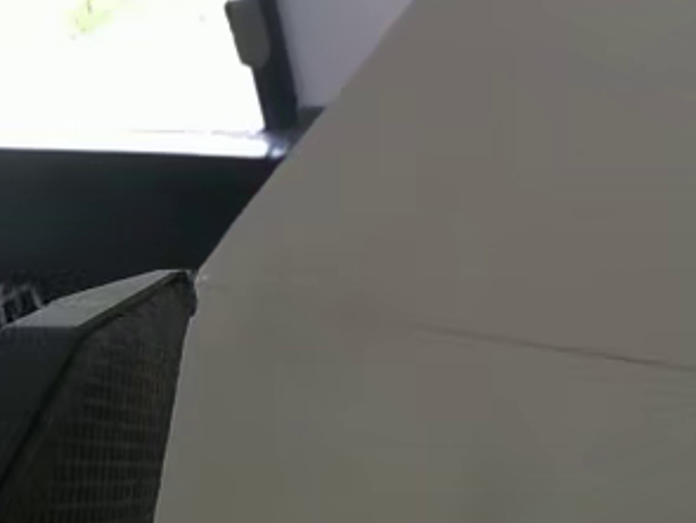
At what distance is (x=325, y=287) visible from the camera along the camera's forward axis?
0.311m

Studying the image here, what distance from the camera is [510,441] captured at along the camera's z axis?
24.3cm

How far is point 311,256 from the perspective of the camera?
32.6 cm

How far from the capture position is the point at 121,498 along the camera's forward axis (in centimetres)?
8.0

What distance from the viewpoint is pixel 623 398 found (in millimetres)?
247

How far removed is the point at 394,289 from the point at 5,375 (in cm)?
23.5

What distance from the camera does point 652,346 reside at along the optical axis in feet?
0.861

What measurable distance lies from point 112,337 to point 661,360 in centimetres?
20.8

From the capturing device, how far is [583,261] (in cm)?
29.9

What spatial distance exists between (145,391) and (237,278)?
9.30 inches

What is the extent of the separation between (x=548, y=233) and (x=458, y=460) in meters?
0.104

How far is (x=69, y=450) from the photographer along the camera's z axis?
2.79 inches

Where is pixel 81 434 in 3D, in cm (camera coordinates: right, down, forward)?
(-2.0, 1.3, 7.3)

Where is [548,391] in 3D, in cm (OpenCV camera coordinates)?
(5.5, 3.6, 25.6)

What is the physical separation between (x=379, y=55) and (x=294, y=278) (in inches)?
6.74

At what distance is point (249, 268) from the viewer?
32.7 centimetres

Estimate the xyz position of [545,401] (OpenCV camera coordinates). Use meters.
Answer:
(0.054, 0.038, 0.252)
